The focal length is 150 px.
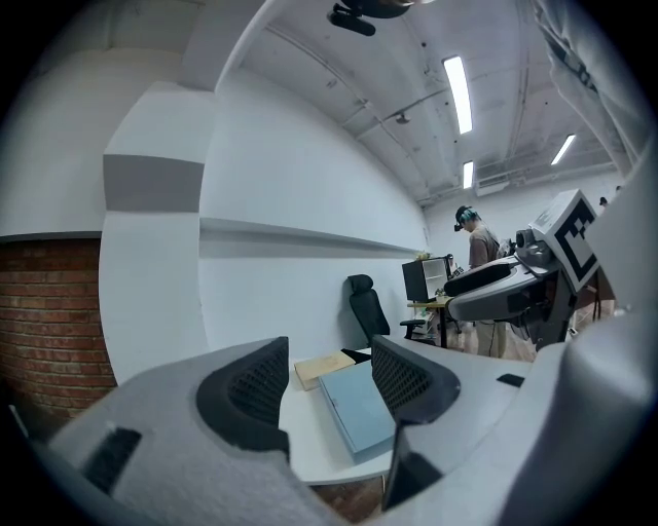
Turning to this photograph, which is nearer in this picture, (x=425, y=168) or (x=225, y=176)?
(x=225, y=176)

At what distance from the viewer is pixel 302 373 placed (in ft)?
1.675

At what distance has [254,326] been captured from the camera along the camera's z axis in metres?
0.766

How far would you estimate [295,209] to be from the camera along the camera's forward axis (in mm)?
911

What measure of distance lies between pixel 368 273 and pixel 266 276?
1.144 m

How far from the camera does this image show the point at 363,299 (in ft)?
4.311

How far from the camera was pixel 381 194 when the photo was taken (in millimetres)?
2026

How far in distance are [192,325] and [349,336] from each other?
1.166 metres

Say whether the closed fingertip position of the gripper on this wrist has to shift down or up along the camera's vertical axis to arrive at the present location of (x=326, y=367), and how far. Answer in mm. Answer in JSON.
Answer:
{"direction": "down", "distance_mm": 360}

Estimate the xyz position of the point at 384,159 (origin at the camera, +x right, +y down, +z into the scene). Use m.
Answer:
(1.061, -1.880, 2.438)

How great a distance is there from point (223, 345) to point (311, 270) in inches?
28.26

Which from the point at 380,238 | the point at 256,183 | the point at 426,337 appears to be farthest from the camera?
the point at 426,337

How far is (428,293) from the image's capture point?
1479 millimetres

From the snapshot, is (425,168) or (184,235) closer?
(184,235)

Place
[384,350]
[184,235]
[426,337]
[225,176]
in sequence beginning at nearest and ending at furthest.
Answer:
1. [384,350]
2. [184,235]
3. [225,176]
4. [426,337]

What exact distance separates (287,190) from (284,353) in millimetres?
970

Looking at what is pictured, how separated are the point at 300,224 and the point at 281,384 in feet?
2.964

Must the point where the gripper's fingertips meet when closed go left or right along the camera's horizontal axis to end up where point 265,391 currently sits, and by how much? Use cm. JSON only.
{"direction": "left", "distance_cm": 4.0}

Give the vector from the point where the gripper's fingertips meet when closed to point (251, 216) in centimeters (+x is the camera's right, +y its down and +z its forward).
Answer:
(-37.7, -28.1, 59.7)

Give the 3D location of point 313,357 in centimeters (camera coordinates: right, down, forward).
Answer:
(-9.1, 66.9, 98.6)

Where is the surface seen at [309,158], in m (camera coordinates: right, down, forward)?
(-0.127, -0.824, 1.094)

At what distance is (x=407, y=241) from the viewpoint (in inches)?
97.19

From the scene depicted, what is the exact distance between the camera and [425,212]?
14.451 feet

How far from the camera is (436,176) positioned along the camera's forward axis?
3100mm

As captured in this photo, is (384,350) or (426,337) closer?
(384,350)

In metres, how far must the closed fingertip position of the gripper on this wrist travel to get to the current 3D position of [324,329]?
1.094

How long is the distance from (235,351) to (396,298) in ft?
7.716
